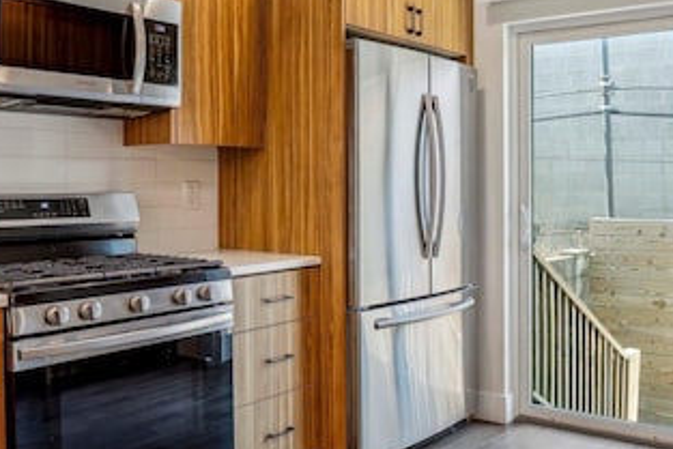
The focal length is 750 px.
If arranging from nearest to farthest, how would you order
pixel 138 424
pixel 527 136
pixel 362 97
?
pixel 138 424 < pixel 362 97 < pixel 527 136

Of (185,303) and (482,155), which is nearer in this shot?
(185,303)

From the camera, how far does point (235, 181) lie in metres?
3.37

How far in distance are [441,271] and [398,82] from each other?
874mm

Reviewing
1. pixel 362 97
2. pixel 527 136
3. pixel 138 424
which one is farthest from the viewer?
pixel 527 136

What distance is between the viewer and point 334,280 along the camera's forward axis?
299 cm

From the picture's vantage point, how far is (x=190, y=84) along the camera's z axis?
2.94 metres

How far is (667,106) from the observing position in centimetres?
317

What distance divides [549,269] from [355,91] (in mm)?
1403

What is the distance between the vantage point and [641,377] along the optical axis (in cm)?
335

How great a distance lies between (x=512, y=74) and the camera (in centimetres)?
362

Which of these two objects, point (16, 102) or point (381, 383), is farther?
point (381, 383)

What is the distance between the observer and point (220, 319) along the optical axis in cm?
267

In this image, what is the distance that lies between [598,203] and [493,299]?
718 mm

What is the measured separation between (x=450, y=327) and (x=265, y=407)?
38.5 inches

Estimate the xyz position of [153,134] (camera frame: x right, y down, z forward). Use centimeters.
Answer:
(-68, -35, 299)

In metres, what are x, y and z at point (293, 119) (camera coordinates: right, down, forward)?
(-0.16, -0.43, 3.10)

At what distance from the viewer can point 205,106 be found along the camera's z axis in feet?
9.84

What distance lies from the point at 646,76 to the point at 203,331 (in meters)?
2.21

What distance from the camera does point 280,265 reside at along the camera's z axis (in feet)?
9.65

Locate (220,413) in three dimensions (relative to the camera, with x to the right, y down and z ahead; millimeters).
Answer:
(-389, 654, 2706)

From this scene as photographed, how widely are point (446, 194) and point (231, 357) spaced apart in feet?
4.06

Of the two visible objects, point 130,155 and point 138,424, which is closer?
point 138,424
